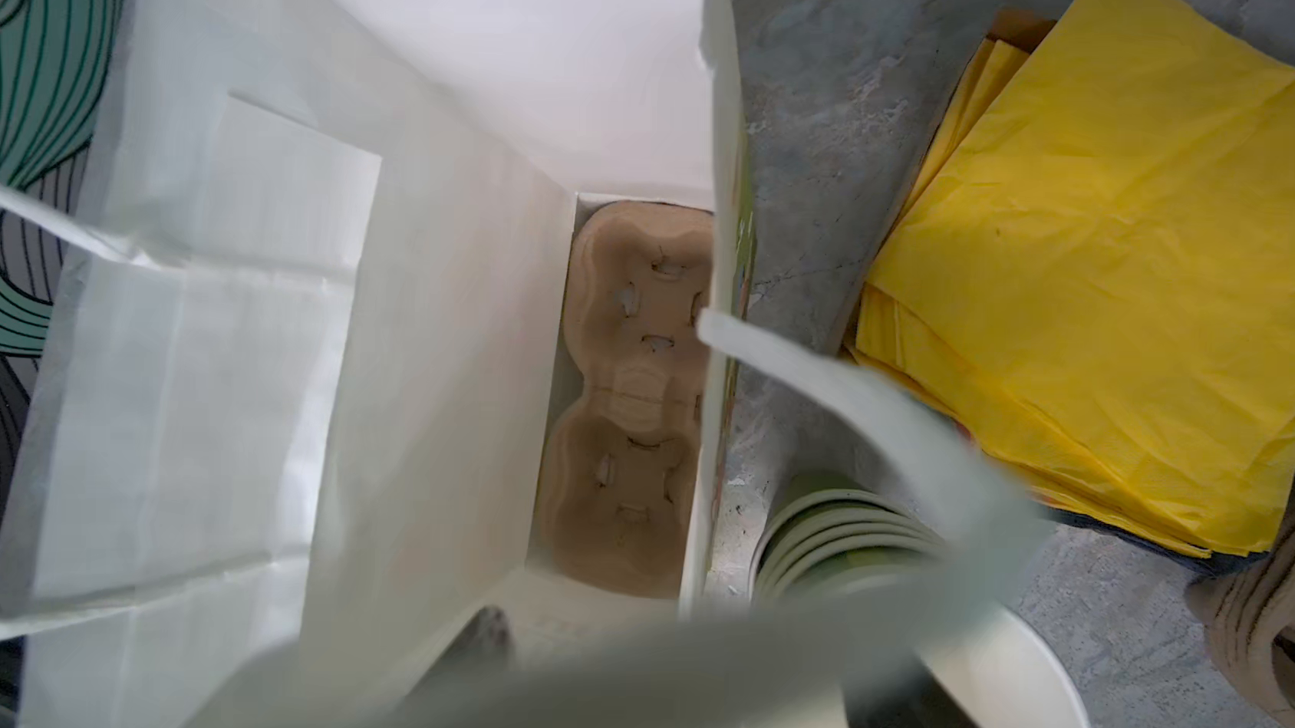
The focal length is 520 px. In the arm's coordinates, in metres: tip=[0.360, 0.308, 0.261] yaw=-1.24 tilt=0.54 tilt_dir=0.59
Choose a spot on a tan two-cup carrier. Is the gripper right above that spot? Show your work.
Tan two-cup carrier: pixel (632, 395)
Where the gripper would land: (675, 607)
Error right in the picture ≈ -0.051 m
Error up in the picture ≈ 0.033 m
Picture right, in the arm's axes = (cos(yaw), sin(yaw)) = (cos(-1.24), sin(-1.24)) = (0.325, -0.946)
Picture up, in the arm's axes = (-sin(yaw), cos(yaw)) = (0.946, 0.325)
Move = error right × picture right + error up × picture up = -0.051 × (0.325, -0.946) + 0.033 × (0.946, 0.325) = (0.015, 0.059) m
Target = tip + move = (0.360, 0.308) + (0.015, 0.059) = (0.375, 0.367) m
Length of the move = √(0.015² + 0.059²) = 0.061 m
Lined up (within 0.02 m)? 0.061 ≥ 0.02, so no
